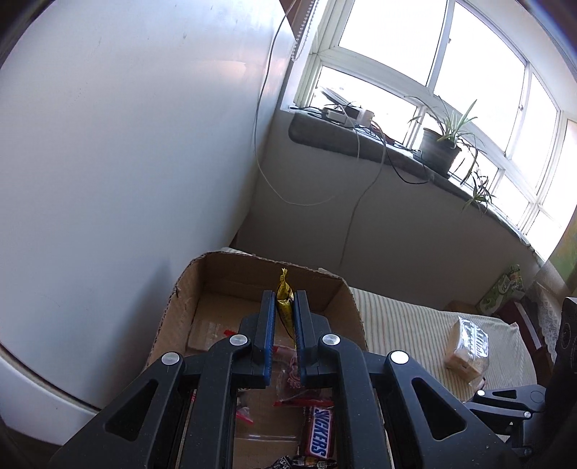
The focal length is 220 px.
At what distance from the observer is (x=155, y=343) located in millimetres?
126

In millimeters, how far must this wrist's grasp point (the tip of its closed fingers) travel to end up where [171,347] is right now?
109

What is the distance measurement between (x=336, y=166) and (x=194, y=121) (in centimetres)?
45.2

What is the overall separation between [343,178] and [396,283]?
44.2cm

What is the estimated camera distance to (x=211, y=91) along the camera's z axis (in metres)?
0.170

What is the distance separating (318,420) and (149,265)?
0.201 metres

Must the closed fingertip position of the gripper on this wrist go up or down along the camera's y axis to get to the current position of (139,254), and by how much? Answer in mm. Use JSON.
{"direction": "up", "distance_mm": 23}

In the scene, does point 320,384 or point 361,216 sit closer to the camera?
point 320,384

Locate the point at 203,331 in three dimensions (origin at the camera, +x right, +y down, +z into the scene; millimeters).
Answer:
(-81, 93, 202)

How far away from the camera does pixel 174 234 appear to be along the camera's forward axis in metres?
0.209

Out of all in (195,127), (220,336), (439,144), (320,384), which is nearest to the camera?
(320,384)

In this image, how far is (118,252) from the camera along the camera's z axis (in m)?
0.121

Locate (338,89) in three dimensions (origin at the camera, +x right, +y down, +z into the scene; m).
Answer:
(0.312, -0.860, 1.038)

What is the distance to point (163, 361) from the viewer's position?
0.063 m

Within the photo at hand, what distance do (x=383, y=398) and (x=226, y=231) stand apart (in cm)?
42.7

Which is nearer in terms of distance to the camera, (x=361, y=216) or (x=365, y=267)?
(x=361, y=216)

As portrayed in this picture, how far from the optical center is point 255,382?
0.217 ft

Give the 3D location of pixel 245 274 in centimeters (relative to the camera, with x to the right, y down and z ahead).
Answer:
(-4.2, 3.8, 23.8)

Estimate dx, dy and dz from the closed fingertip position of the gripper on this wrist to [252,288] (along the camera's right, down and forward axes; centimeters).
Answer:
(-3.5, 2.1, 11.8)

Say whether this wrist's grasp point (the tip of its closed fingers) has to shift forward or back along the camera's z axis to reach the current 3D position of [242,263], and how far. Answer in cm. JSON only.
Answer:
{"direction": "forward", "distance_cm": 9.9}

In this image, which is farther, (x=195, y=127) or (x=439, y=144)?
(x=439, y=144)

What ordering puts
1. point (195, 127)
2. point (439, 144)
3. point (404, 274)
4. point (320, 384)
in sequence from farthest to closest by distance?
point (404, 274), point (439, 144), point (195, 127), point (320, 384)

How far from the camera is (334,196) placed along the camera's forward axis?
0.596 m

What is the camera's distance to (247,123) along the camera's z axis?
32.8cm

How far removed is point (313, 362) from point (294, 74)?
0.658 meters

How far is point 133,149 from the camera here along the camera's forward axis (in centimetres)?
10.6

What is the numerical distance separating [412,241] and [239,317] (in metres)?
0.616
